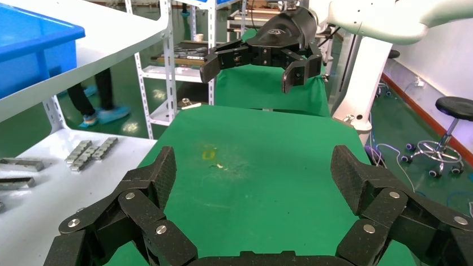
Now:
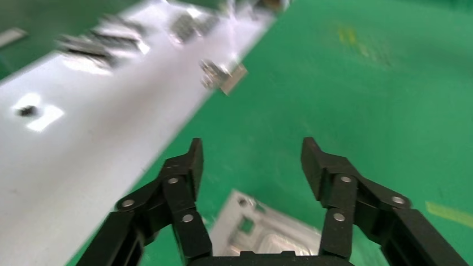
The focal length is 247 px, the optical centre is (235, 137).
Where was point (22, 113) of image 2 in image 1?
out of view
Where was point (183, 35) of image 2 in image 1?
[78, 162]
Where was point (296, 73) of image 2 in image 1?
hidden
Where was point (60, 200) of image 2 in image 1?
out of view
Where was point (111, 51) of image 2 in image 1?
[1, 194]
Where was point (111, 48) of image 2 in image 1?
[2, 191]
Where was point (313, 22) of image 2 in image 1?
[182, 144]
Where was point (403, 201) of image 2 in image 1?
on the gripper
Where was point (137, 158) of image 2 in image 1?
out of view
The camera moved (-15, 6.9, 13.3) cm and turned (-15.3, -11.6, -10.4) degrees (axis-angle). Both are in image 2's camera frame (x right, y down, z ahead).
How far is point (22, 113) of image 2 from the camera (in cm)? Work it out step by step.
Same point in image 1: out of view, so can't triangulate
Depth by eye ≈ 41.0 cm
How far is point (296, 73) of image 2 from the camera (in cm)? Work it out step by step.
Same point in image 1: hidden, so can't triangulate
Depth by eye ≈ 39.6 cm
